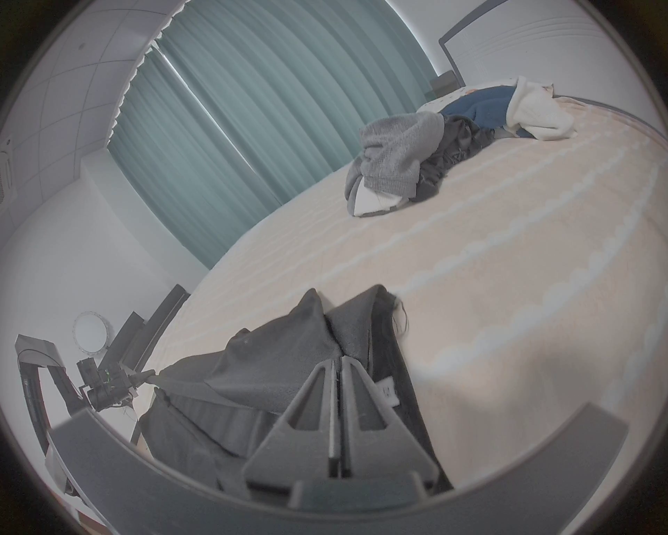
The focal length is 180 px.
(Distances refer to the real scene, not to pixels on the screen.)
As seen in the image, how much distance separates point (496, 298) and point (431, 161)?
0.271 meters

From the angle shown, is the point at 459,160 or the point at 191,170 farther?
the point at 191,170

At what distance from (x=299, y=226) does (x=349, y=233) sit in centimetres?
29.1

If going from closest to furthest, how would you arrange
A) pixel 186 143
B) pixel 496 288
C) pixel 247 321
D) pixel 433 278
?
pixel 496 288 → pixel 433 278 → pixel 247 321 → pixel 186 143

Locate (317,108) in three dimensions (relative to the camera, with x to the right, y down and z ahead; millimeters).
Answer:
(-122, -1233, 1117)

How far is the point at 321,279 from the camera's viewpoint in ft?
0.824

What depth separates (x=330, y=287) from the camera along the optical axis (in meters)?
0.226

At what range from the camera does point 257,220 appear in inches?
69.80

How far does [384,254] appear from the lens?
212 mm

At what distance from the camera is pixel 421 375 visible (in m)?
0.100

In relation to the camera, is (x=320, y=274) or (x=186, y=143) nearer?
(x=320, y=274)

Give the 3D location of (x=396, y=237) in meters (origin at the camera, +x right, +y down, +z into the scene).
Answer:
(0.081, -0.038, 0.222)

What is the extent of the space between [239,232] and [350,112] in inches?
64.51

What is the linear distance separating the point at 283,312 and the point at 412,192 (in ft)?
0.837

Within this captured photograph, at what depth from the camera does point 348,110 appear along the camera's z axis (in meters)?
1.110

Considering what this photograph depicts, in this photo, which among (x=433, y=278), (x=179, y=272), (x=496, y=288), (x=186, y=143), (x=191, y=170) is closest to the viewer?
(x=496, y=288)

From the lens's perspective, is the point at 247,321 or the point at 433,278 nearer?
the point at 433,278

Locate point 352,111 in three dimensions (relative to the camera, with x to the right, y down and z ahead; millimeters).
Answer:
(144, -1193, 1113)

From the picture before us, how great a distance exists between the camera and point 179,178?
146.9 centimetres

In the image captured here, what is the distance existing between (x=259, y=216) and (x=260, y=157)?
0.577 m

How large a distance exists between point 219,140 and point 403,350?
2023mm

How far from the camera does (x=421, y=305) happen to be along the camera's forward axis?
137 mm

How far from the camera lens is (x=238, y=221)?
1.800m
